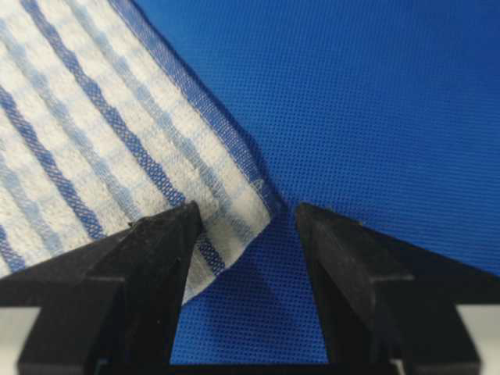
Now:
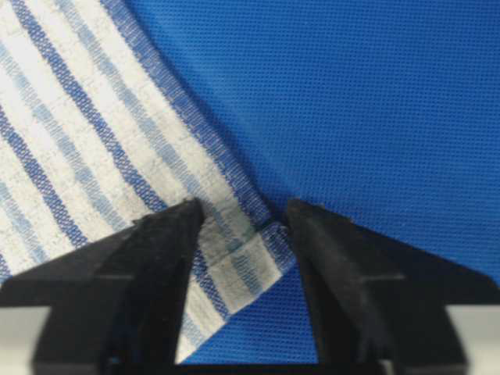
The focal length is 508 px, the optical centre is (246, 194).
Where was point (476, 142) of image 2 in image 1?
[414, 164]
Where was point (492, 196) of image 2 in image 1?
[428, 212]
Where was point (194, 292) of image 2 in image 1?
hidden
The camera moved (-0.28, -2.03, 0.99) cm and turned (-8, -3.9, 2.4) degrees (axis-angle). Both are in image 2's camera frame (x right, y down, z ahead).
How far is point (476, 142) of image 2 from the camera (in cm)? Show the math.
In image 1: (414, 164)
Lens distortion: small
With the camera's turn undone = (414, 164) rotated by (8, 3.9, -2.4) degrees = (454, 82)
Parallax in y = 82 - 142 = -60 px
Pixels from centre = 82 - 194 = -112 px
Depth = (focal length * move down - pixels from centre * move ahead) / parallax = (508 * (-2.03) - (-112) * 0.99) / (-60) = (-1031.24 - (-110.88)) / (-60) = -920.36 / (-60) = 15.3 cm
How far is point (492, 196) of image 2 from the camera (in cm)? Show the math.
In image 1: (428, 212)
Lens distortion: small
With the camera's turn undone = (428, 212) rotated by (8, 3.9, -2.4) degrees = (468, 132)
Parallax in y = 132 - 196 = -64 px
Pixels from centre = 132 - 194 = -62 px
Depth = (focal length * move down - pixels from centre * move ahead) / parallax = (508 * (-2.03) - (-62) * 0.99) / (-64) = (-1031.24 - (-61.38)) / (-64) = -969.86 / (-64) = 15.2 cm
